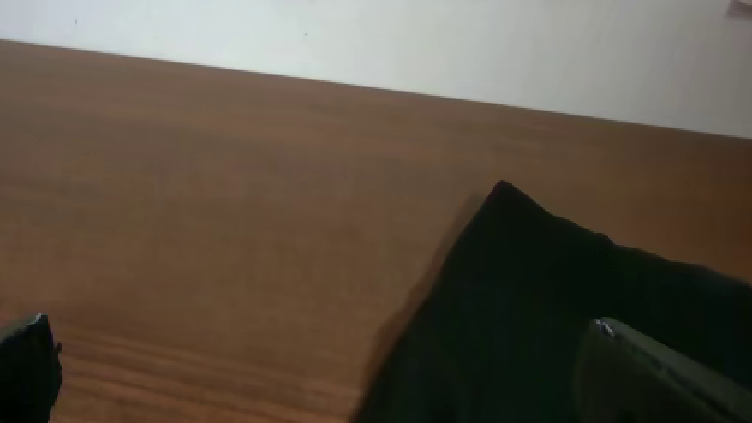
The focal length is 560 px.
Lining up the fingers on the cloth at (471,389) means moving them 76 mm to the right and 155 mm down.
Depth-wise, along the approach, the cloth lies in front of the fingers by 127 mm.
